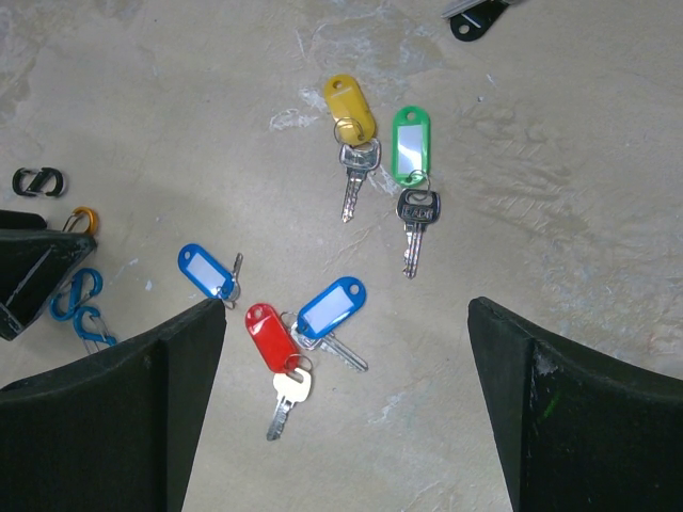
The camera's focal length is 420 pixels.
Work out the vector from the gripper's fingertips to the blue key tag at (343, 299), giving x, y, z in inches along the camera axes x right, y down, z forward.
(-0.1, 0.3, 4.2)

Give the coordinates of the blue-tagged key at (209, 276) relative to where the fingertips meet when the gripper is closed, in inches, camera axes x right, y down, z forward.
(-3.6, -0.2, 5.2)

